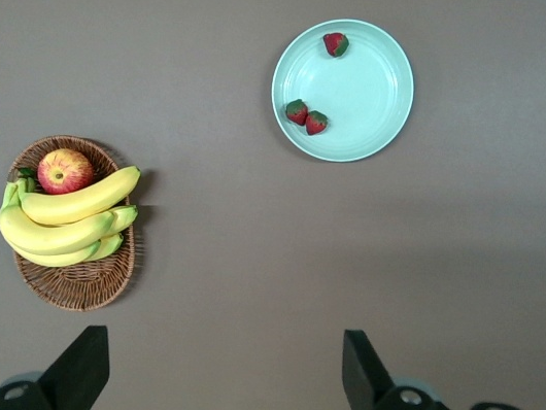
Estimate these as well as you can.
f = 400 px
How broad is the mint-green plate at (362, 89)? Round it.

20 centimetres

